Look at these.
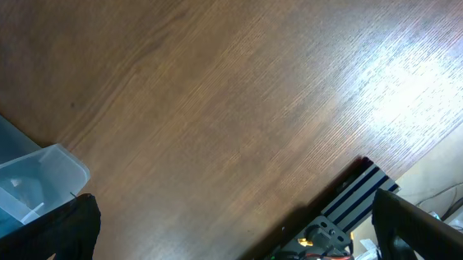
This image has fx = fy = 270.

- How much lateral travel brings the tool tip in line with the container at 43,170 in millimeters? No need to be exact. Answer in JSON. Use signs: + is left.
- {"left_mm": 250}
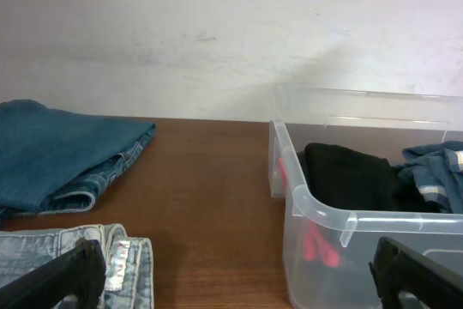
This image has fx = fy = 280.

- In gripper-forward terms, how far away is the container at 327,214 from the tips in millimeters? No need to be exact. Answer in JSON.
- {"value_mm": 71}
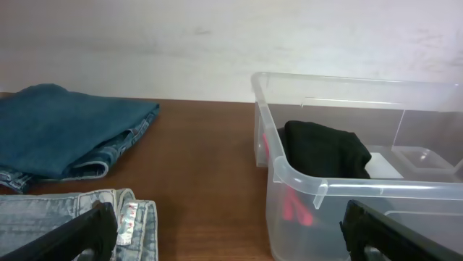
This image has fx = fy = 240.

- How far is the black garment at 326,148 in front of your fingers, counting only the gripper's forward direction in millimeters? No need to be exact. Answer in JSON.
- {"value_mm": 235}
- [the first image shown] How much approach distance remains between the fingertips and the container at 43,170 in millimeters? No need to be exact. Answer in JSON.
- {"value_mm": 221}
